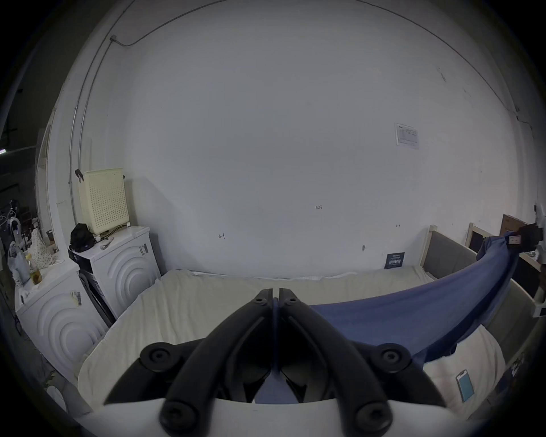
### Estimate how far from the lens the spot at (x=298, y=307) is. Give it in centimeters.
8.2 centimetres

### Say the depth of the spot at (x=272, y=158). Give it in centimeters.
92.0 centimetres

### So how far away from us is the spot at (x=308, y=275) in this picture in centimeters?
107.3 centimetres

